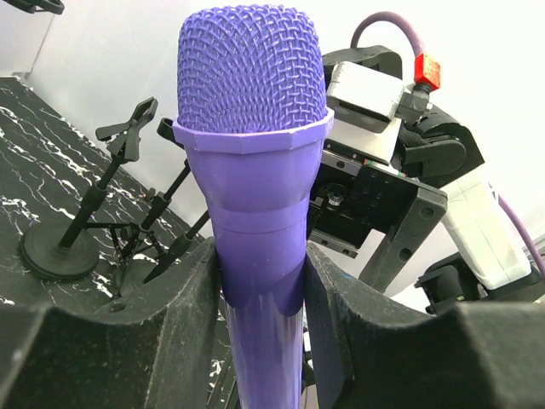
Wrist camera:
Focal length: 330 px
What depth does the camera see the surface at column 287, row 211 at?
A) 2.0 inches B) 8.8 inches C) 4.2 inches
C
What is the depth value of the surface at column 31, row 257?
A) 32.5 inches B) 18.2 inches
B
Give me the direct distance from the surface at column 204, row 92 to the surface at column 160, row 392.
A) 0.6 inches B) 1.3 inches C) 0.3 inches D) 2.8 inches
D
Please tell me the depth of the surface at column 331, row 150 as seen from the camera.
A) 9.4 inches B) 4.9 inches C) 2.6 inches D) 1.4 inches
A
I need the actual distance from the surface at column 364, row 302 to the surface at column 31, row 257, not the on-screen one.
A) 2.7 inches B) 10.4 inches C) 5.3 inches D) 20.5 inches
D
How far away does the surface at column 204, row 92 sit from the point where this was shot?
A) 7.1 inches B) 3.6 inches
B
